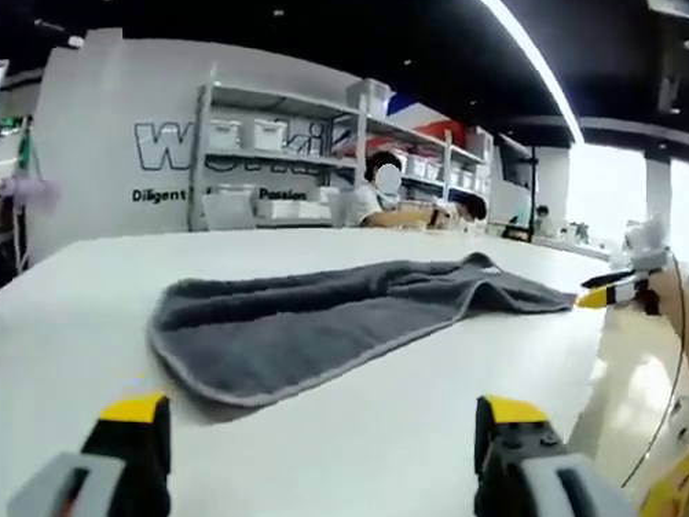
Which is nearer to the camera, would you say: pixel (318, 514) or pixel (202, 43)? Reply in plain English.
Pixel (318, 514).

Give the depth of pixel (363, 296) relative to the camera. Roughly is fine. Reply in plain English.
Pixel (363, 296) sits about 39 cm away.

So which is further, pixel (477, 303) or pixel (337, 72)? Reply in plain English.
Pixel (337, 72) sits farther back.

Which object has the greater depth, pixel (316, 370) or pixel (116, 290)? Reply in plain English.
pixel (116, 290)

Not the pixel distance, the real one: how far is pixel (318, 514) from pixel (316, 370)? Roughly is fine. Reply in plain English.
The distance is about 13 cm.

